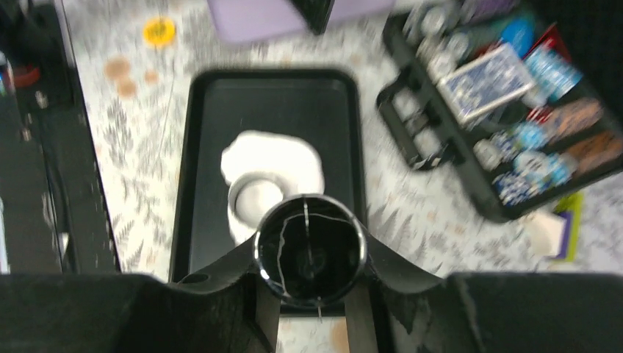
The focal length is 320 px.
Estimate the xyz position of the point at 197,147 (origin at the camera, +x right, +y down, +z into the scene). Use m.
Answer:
(-0.164, -0.046, 0.443)

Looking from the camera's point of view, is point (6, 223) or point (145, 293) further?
point (6, 223)

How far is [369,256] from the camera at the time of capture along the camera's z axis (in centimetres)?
9.1

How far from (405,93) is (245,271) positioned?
1.511ft

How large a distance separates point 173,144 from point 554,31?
1.868ft

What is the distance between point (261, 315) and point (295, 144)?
37.4cm

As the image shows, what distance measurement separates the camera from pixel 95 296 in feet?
0.108

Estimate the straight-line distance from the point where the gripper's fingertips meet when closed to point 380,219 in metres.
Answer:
0.293

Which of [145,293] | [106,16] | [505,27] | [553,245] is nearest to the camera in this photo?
[145,293]

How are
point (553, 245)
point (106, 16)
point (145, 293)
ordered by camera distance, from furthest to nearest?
point (106, 16) > point (553, 245) > point (145, 293)

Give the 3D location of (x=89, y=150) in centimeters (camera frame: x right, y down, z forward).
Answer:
(-31.3, -4.1, 43.8)

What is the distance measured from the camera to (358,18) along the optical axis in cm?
52.4

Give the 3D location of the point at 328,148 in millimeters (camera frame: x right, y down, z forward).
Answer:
(20, -45, 453)

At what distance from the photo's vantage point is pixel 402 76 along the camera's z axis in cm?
44.6

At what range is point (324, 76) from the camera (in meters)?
0.478

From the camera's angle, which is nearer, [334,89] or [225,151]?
[225,151]

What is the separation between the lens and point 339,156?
0.450 metres

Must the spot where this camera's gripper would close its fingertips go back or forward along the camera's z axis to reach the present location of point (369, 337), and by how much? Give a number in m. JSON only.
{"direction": "back", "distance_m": 0.091}

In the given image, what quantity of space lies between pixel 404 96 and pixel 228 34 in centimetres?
29.2

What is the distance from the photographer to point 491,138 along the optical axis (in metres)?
0.413

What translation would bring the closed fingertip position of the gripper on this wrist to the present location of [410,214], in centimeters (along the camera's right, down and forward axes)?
(13.0, 2.8, 28.1)

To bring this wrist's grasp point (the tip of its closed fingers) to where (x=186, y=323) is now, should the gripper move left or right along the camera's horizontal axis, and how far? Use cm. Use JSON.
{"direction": "left", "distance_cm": 1.6}

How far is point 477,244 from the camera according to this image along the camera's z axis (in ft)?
1.385

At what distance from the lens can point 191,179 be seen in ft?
1.398

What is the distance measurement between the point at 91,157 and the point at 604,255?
2.338 ft

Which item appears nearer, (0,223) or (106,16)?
(0,223)

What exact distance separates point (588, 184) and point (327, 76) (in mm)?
370
